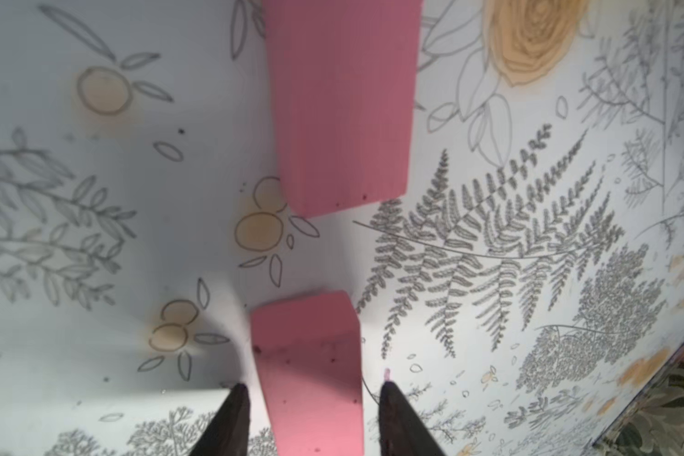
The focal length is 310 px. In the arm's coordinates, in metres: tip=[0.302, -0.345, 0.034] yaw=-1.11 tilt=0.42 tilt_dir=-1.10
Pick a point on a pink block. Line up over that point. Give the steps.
Pink block: at (308, 425)
Going straight down, the gripper lands at: (310, 396)
Offset right in the picture ≈ -0.002 m
Offset up in the picture ≈ -0.007 m
Picture right, in the arm's axes = (cos(yaw), sin(yaw)) = (cos(-1.11), sin(-1.11)) = (0.445, -0.896)
Picture up, in the arm's axes = (-sin(yaw), cos(yaw)) = (0.896, 0.445)
Move = offset right * picture right + offset up * picture up = -0.002 * (0.445, -0.896) + (-0.007) * (0.896, 0.445) = (-0.007, -0.001) m
Target = tip + move = (0.302, -0.345) + (-0.007, -0.001) = (0.295, -0.346) m
Distance to move = sqrt((-0.007)^2 + (-0.001)^2) = 0.007 m
Lined up before the move (within 0.02 m)? 0.007 < 0.02, so yes
